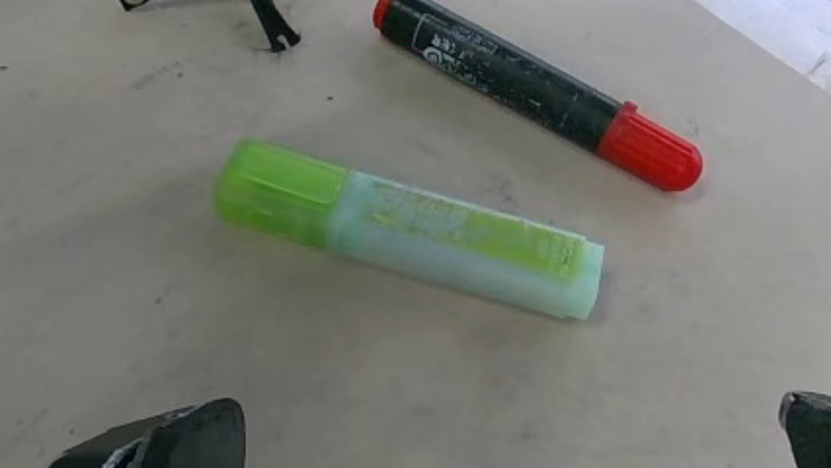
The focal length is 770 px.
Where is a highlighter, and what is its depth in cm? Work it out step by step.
Pixel: (410, 233)
Endpoints: (221, 175), (599, 286)
Apparent span = sqrt((599 - 221)**2 + (286 - 175)**2) = 394 px
Real span ~ 10.5 cm
Distance from the camera = focal length * real span / apparent span = 770 * 10.5 / 394 = 20.5 cm
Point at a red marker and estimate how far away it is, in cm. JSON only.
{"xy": [539, 84], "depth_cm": 23.9}
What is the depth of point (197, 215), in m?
0.210
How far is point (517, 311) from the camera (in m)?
0.203
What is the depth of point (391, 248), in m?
0.206
